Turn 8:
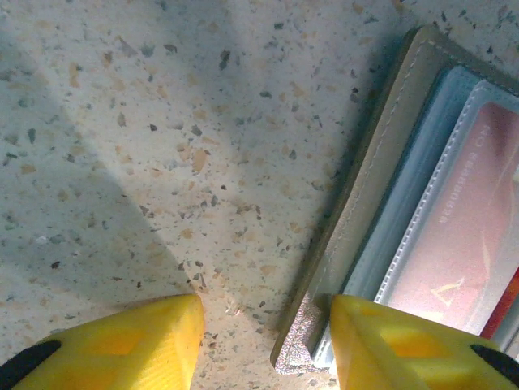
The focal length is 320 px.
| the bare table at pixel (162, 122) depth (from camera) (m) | 0.074 |
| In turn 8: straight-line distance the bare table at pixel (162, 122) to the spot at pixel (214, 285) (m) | 0.047 |
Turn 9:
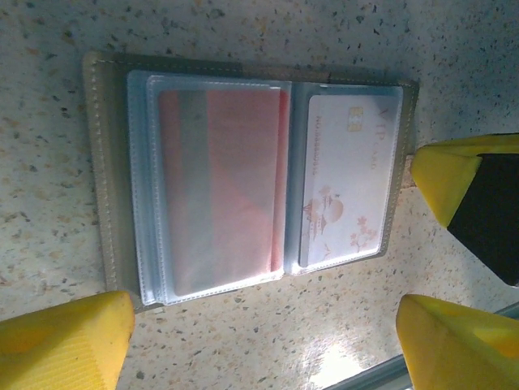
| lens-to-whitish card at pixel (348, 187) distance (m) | 0.161 |
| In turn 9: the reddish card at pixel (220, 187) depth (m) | 0.130 |
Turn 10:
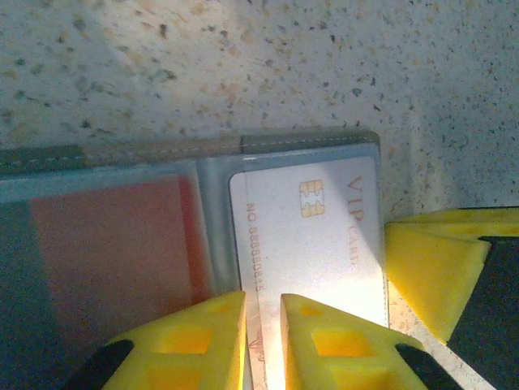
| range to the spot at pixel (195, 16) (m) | 0.089 |
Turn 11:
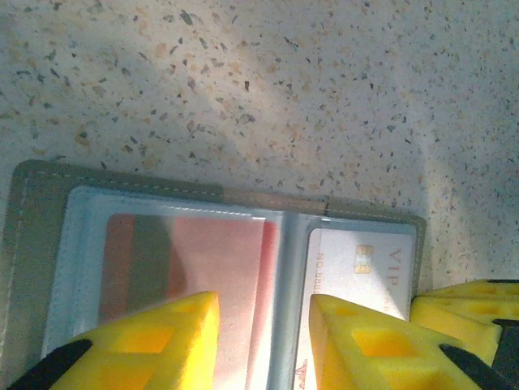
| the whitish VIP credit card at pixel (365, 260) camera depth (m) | 0.131 |
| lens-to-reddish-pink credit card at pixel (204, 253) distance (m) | 0.104 |
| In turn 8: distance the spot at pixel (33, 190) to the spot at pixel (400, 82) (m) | 0.092 |
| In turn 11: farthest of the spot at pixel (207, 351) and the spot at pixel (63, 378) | spot at pixel (207, 351) |
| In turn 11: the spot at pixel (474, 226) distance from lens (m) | 0.171 |
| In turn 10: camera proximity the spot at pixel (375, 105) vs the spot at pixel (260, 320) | spot at pixel (260, 320) |
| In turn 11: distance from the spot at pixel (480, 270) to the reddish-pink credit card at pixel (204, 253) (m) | 0.159 |
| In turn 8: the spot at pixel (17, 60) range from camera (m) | 0.064 |
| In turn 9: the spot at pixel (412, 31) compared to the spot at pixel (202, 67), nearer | spot at pixel (202, 67) |
